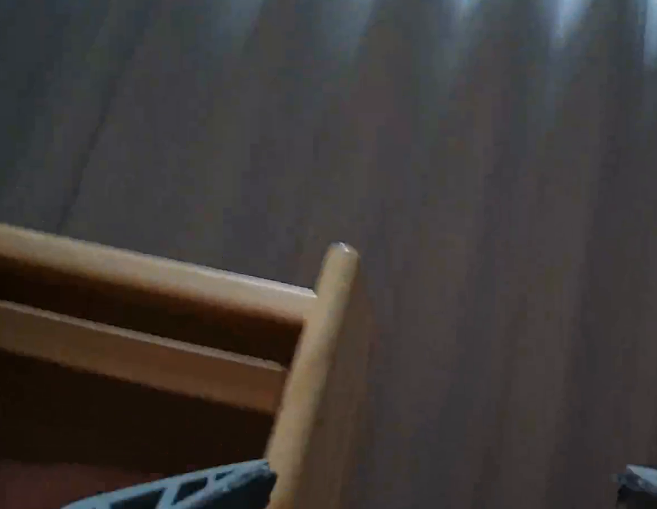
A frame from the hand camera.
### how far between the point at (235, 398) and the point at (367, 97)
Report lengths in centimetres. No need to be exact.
111 centimetres

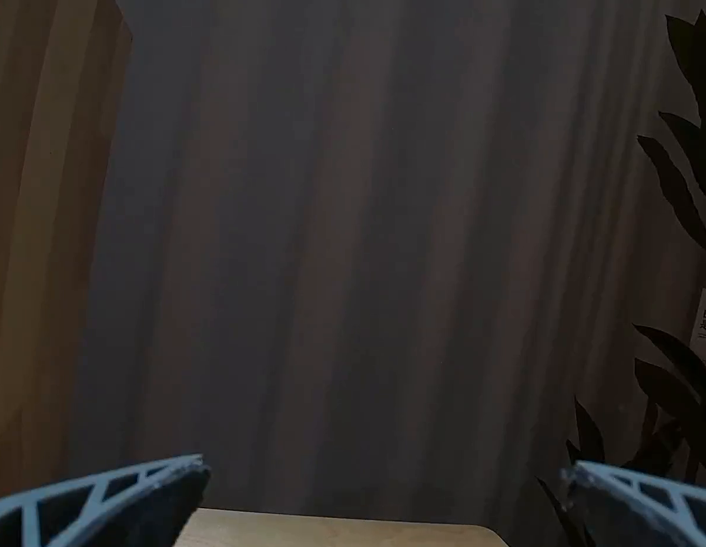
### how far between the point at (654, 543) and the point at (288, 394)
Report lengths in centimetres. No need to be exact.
108 centimetres

